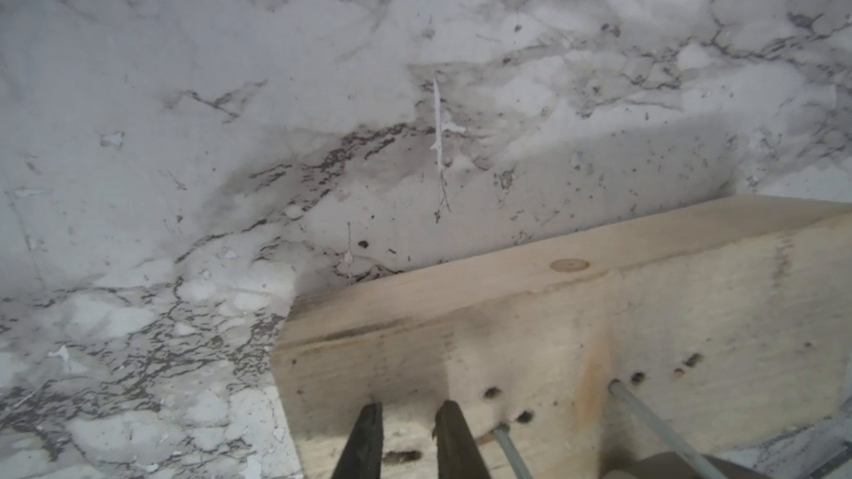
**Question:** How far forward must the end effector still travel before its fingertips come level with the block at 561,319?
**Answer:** 1.0cm forward.

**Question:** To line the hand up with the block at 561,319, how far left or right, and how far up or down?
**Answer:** That's 4.5cm to the right and 2.5cm up.

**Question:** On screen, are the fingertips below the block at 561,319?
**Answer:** Yes.

